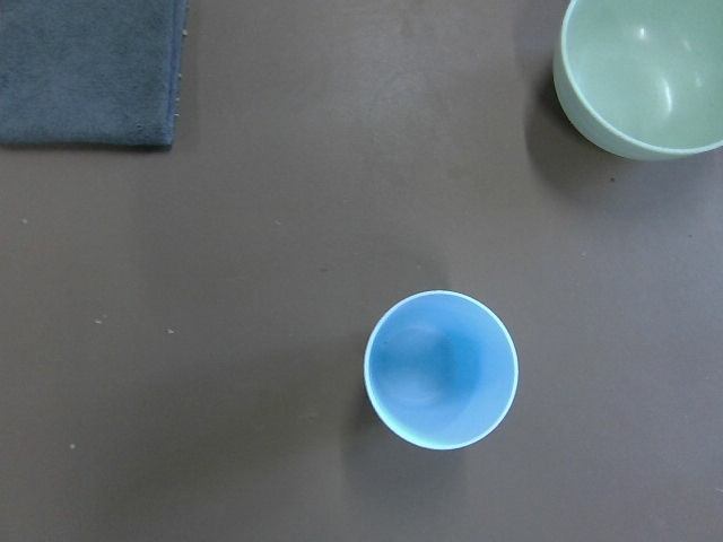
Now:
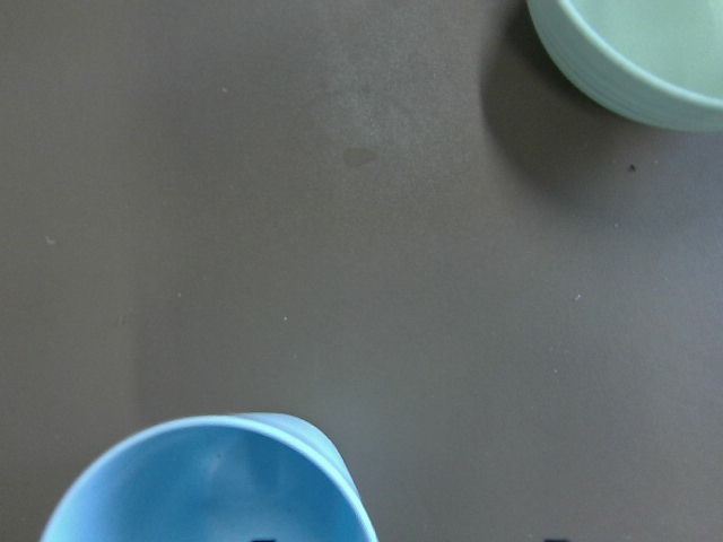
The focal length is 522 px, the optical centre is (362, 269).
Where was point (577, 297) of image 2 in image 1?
[582, 253]
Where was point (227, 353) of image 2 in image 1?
[384, 285]
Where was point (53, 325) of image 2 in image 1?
[281, 269]
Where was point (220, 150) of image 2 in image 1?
[374, 167]
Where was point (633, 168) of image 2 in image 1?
[613, 180]
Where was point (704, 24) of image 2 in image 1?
[653, 96]
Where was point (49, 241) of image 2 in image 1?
[274, 220]
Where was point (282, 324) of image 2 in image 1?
[415, 268]
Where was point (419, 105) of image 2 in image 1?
[489, 141]
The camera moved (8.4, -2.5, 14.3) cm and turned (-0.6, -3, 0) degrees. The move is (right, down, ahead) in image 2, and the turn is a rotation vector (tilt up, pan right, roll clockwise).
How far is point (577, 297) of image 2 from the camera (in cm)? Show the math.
Match in image 1: (582, 253)
Lens distortion: small
Corrected for the turn = (582, 253) rotated by (0.6, 3, 0) degrees = (615, 247)
Disparity in y = 247 − 297 = -50 px
Pixels from centre = 247 − 269 = -22 px
Depth = (focal length × move down − pixels from centre × move ahead) / disparity = (522 × (-2.5) − (-22) × 14.3) / (-50) = (-1305 − (-314.6)) / (-50) = -990.4 / (-50) = 19.8 cm
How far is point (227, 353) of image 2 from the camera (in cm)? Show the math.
Match in image 1: (384, 285)
Lens distortion: small
Corrected for the turn = (384, 285) rotated by (0.6, 3, 0) degrees = (411, 280)
Disparity in x = 411 − 227 = 184 px
Pixels from centre = 411 − 362 = 49 px
Depth = (focal length × move right − pixels from centre × move ahead) / disparity = (522 × 8.4 − 49 × 14.3) / 184 = (4384.8 − 700.7) / 184 = 3684.1 / 184 = 20.0 cm
